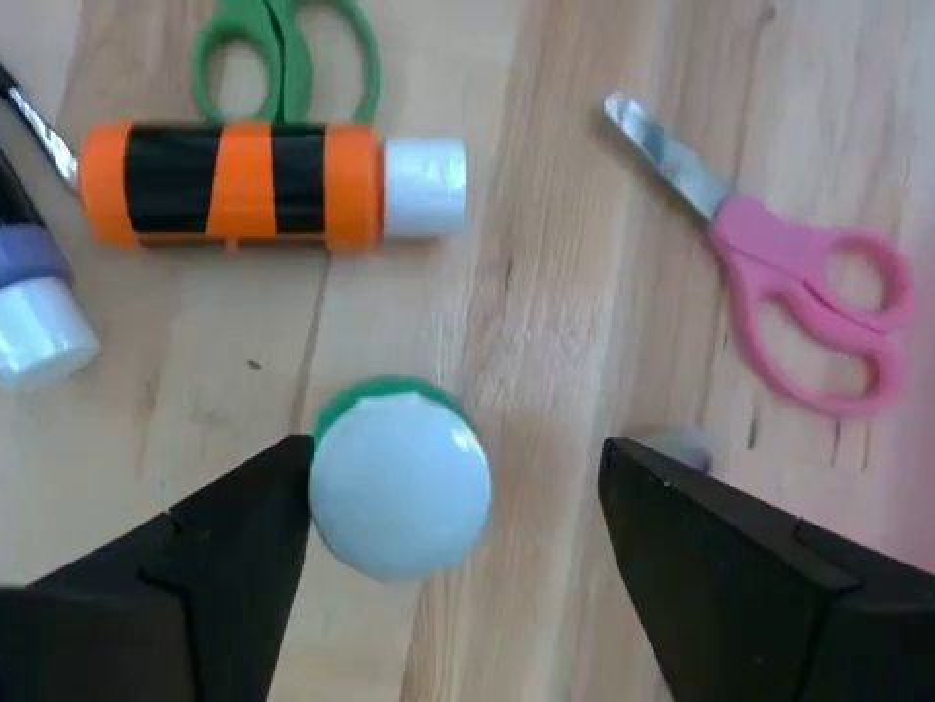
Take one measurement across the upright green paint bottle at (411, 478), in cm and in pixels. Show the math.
Physical size ≈ 2.8 cm
Edge pixels: (308, 478), (491, 478)
Size in pixels = 491 - 308 = 183 px
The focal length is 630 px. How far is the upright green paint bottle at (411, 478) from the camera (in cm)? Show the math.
Depth = focal length · physical size / size in pixels = 630 · 2.8 / 183 = 9.6 cm
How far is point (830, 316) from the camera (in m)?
0.193
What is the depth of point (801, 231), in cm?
19.2
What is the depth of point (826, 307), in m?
0.194
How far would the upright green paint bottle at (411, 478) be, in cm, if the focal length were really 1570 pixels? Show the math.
Depth = focal length · physical size / size in pixels = 1570 · 2.8 / 183 = 24.0 cm
